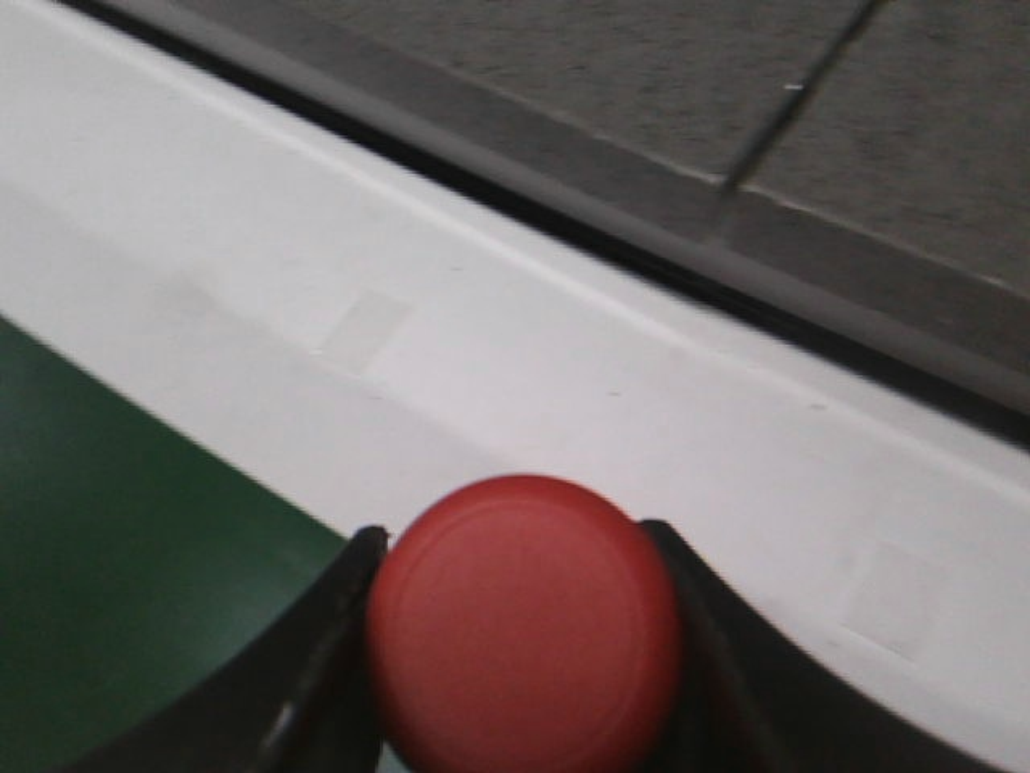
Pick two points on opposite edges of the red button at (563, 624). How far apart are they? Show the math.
Real span ~ 3.5 cm
Opposite edges: (367, 624), (678, 624)
Apparent span = 678 - 367 = 311 px
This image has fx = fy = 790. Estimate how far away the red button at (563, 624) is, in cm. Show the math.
Distance from the camera = focal length * real span / apparent span = 790 * 3.5 / 311 = 8.9 cm
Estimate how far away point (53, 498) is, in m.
0.30
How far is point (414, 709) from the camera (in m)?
0.09
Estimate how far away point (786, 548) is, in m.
0.33
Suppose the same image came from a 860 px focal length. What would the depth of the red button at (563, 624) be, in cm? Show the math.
Distance from the camera = focal length * real span / apparent span = 860 * 3.5 / 311 = 9.7 cm
